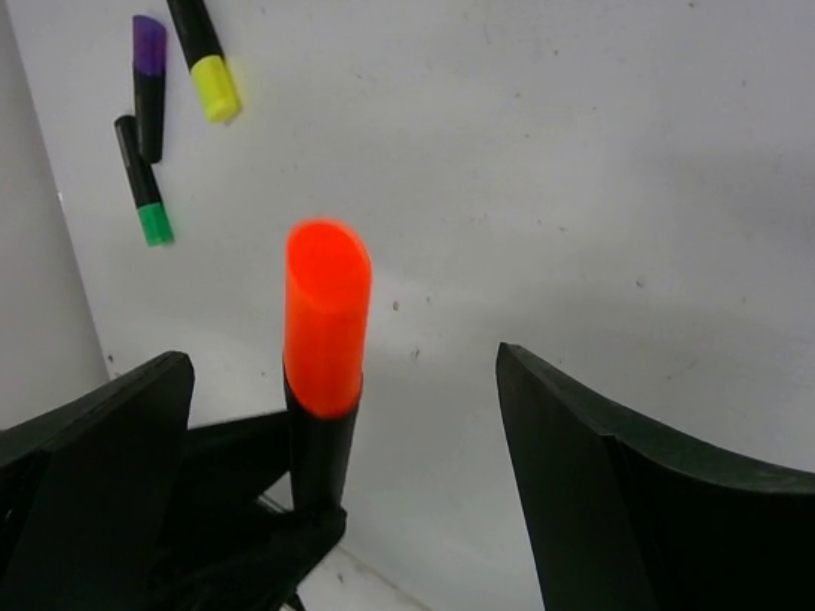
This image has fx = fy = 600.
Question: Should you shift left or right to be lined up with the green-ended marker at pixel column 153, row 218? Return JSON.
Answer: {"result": "left"}

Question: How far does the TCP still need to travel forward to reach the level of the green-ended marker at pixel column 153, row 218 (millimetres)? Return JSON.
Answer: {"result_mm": 261}

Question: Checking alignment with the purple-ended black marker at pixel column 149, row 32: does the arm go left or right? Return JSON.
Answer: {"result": "left"}

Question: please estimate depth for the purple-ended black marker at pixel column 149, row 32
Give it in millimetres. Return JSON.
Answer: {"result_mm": 389}

